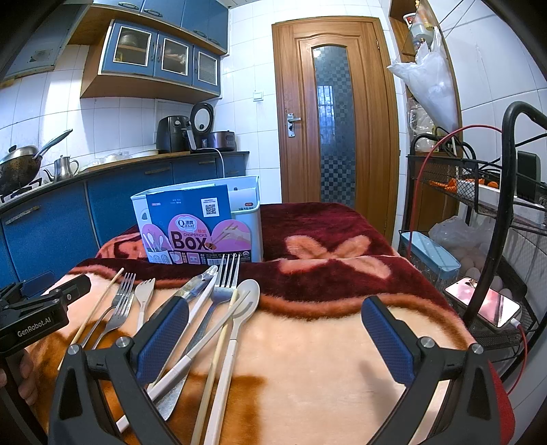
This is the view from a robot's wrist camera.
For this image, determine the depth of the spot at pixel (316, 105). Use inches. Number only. 48.8
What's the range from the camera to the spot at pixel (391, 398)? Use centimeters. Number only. 8.7
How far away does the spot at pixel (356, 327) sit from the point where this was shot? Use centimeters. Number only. 15.7
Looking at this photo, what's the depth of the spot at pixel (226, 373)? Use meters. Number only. 0.118
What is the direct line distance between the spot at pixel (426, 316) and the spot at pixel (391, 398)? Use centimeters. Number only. 9.7
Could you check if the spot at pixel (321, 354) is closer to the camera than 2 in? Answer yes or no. no
